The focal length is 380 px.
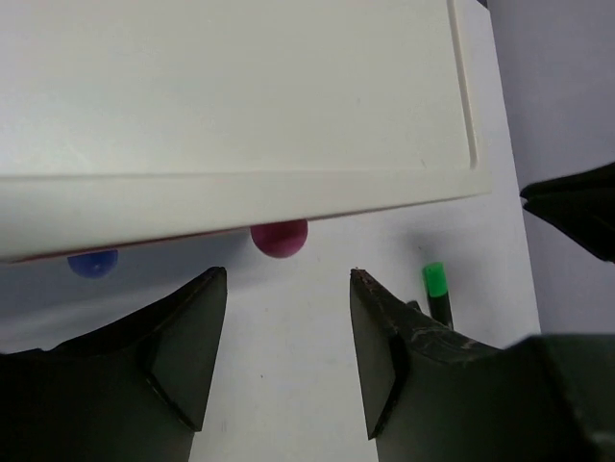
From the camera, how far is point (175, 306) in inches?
3.97

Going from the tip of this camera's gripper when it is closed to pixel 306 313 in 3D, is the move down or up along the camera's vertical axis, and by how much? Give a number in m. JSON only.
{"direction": "down", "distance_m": 0.044}

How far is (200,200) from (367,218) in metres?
0.309

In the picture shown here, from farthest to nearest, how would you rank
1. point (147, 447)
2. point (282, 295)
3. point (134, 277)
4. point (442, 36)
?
1. point (282, 295)
2. point (134, 277)
3. point (442, 36)
4. point (147, 447)

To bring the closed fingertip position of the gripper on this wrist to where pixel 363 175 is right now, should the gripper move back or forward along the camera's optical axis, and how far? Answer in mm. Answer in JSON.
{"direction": "back", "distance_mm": 54}

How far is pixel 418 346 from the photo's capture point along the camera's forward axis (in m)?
0.073

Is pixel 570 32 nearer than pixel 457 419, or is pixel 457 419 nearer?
pixel 457 419

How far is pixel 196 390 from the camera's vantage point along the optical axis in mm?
109

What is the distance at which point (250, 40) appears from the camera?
0.075 metres

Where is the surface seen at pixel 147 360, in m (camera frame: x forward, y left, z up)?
(0.074, 0.030, -0.025)

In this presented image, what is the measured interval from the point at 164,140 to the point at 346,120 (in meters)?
0.049

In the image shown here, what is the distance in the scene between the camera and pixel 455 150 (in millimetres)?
135

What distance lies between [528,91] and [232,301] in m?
0.714

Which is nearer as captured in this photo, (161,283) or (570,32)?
(161,283)

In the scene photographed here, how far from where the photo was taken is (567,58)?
0.647 m

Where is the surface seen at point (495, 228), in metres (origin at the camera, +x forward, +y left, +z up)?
(0.580, -0.302, 0.009)

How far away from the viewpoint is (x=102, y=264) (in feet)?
0.522

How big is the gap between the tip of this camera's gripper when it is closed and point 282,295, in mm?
134

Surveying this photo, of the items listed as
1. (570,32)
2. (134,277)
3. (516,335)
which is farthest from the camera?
(570,32)

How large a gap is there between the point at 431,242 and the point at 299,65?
0.392m

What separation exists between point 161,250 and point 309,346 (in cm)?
13.8

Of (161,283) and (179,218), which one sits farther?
(161,283)

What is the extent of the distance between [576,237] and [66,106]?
35.7 cm

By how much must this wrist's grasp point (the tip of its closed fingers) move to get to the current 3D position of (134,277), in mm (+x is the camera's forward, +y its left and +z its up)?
(60, 87, -7)

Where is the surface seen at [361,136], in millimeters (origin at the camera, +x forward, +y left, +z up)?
(98, -16, 25)

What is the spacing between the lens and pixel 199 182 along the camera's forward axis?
0.209ft

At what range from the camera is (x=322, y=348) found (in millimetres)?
302
